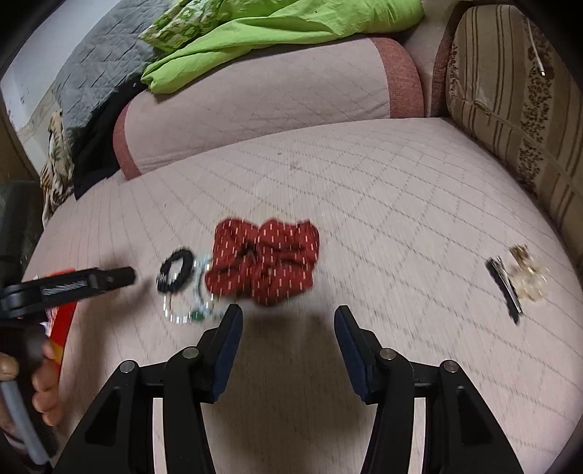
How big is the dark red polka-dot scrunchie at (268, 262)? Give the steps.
True span ≈ 8.0 cm
Edge pixels: (212, 259), (315, 264)
Span in the image = √((315 − 212)² + (264 − 259)²) = 103 px
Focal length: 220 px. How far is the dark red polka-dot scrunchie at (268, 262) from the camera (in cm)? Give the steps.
Depth = focal length × true span / span in the image = 220 × 8.0 / 103 = 17.1 cm
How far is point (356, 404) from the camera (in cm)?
11.6
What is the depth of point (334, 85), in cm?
34.6
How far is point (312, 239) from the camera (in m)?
0.178
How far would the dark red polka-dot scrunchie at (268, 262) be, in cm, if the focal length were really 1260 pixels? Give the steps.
Depth = focal length × true span / span in the image = 1260 × 8.0 / 103 = 97.9 cm
